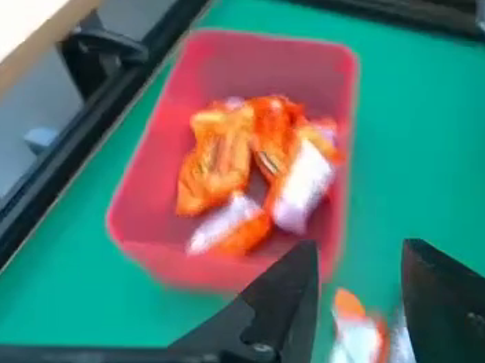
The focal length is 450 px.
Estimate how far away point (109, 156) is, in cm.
33.9
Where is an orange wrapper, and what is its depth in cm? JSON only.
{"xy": [237, 227], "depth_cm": 27.5}
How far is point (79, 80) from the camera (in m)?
0.39
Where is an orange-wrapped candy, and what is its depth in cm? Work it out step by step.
Location: (215, 169)
Opposite edges: (185, 156), (251, 162)
Size in pixels = √((251 - 185)² + (162 - 156)²) = 66 px
Actual size ≈ 4.8 cm
Distance = focal length · actual size / size in pixels = 450 · 4.8 / 66 = 32.7 cm
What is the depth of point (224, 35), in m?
0.32
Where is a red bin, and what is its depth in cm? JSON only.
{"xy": [234, 63], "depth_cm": 33.7}
